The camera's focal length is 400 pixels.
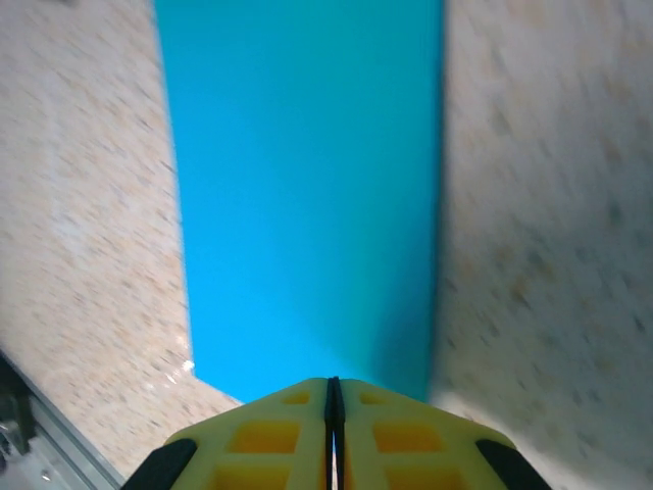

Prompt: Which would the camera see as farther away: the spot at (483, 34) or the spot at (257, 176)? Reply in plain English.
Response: I think the spot at (257, 176).

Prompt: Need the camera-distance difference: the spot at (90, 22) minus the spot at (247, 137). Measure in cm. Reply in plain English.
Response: That's about 3.2 centimetres.

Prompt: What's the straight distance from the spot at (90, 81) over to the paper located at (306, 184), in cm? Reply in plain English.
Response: That's roughly 11.3 centimetres.

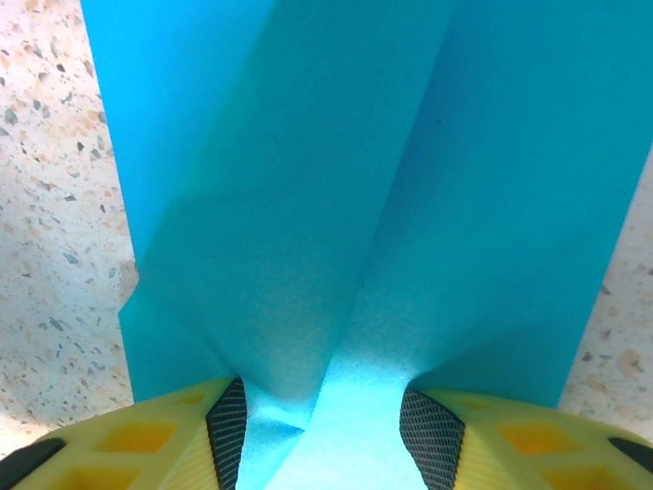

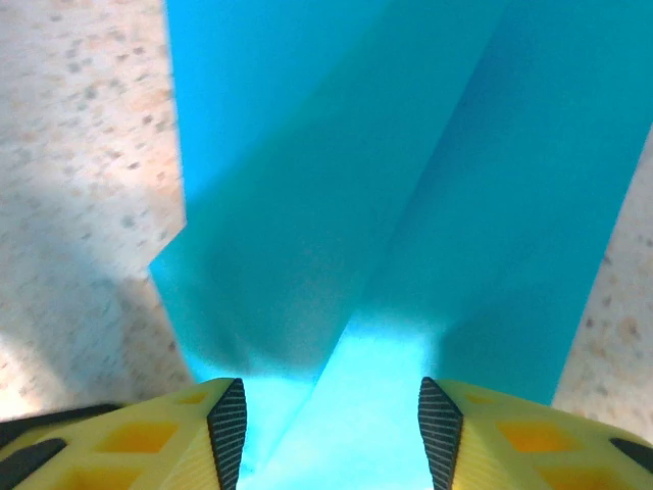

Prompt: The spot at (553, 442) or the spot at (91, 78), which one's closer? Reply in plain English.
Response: The spot at (553, 442) is nearer.

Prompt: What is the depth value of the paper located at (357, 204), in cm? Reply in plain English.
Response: Roughly 8.7 centimetres.

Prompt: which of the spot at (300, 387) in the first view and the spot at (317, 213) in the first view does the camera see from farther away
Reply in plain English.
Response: The more distant is the spot at (317, 213) in the first view.

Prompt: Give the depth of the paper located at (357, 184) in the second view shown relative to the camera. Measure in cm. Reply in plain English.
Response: About 7.2 centimetres from the camera.

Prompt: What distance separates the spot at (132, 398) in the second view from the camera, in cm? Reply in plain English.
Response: Around 11.9 centimetres.

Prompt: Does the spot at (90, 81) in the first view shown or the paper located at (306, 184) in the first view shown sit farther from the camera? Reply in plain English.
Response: the spot at (90, 81) in the first view shown

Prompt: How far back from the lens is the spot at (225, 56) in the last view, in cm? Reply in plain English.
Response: About 8.6 centimetres.

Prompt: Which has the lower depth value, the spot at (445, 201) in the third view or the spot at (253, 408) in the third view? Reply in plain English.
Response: Pretty sure it's the spot at (445, 201) in the third view.

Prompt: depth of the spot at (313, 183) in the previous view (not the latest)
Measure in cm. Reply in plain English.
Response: 7.4 centimetres from the camera.

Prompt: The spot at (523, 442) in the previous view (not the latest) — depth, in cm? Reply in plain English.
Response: 6.9 centimetres.

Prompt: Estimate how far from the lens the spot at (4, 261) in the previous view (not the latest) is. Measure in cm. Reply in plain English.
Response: I'd estimate 11.0 centimetres.

